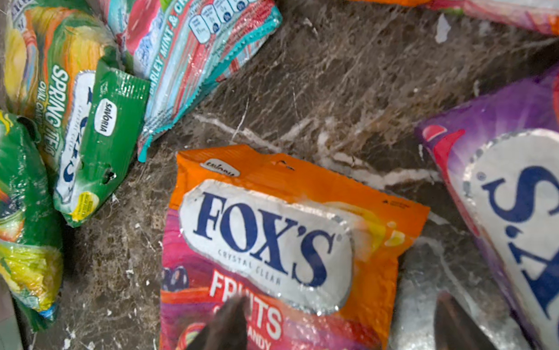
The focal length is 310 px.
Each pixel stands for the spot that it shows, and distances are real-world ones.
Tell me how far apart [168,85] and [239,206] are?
0.080 meters

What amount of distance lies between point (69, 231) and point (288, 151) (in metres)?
0.220

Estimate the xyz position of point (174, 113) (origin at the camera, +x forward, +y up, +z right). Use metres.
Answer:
(0.187, 0.034, -0.058)

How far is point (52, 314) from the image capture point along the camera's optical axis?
270mm

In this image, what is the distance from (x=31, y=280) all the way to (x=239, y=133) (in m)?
0.189

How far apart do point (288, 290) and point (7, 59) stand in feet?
0.820

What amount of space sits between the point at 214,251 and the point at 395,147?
0.094 metres

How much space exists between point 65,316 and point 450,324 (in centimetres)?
31.7

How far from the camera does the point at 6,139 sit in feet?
0.751

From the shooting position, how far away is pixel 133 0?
178 mm

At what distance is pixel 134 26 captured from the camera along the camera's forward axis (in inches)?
7.00

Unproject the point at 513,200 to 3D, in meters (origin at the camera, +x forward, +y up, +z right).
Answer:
(0.082, -0.008, 0.070)

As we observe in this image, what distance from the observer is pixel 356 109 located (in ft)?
0.452

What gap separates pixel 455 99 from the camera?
112mm

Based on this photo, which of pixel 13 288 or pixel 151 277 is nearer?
pixel 151 277

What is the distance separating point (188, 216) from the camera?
163 millimetres

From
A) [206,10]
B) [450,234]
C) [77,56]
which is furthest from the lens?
[77,56]

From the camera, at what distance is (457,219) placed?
0.116 meters

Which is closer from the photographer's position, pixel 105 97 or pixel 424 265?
pixel 424 265

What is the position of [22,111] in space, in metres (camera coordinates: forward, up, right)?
(0.247, 0.043, -0.173)

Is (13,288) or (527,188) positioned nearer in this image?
(527,188)

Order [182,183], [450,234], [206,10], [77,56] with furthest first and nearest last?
[77,56] > [182,183] > [206,10] > [450,234]

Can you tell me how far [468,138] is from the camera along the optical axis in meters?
0.092
